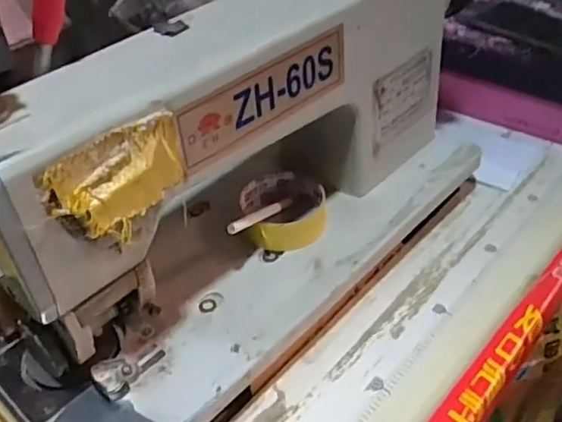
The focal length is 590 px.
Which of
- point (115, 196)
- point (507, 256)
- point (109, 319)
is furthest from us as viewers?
point (507, 256)

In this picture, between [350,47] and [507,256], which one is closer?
[350,47]

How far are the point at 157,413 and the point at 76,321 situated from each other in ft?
0.28

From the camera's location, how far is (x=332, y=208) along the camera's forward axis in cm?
57.2

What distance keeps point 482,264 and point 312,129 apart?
0.696 feet

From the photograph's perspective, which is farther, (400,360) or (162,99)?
(400,360)

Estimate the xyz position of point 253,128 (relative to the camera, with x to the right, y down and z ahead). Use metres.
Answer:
(-0.020, -0.060, 0.429)

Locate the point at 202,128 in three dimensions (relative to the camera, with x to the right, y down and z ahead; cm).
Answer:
(-5.2, -5.5, 39.3)

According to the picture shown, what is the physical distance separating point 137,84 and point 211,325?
0.20 metres

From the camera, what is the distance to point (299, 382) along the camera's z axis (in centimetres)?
48.3

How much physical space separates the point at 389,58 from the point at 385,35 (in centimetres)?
2.6

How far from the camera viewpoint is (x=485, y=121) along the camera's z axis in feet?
2.54

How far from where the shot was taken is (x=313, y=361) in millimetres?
501

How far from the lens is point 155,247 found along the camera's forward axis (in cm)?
55.0

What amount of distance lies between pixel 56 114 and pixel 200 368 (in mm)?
210

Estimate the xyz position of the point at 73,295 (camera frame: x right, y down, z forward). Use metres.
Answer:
(-0.132, 0.054, 0.375)

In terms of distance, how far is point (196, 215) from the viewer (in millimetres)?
584

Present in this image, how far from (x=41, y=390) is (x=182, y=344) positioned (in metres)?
0.11

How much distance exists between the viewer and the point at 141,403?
416 millimetres

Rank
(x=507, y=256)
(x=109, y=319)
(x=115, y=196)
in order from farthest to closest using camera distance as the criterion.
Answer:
(x=507, y=256) > (x=109, y=319) > (x=115, y=196)

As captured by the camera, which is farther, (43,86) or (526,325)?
(526,325)

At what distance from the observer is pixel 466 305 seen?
1.741 ft

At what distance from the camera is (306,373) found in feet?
1.61
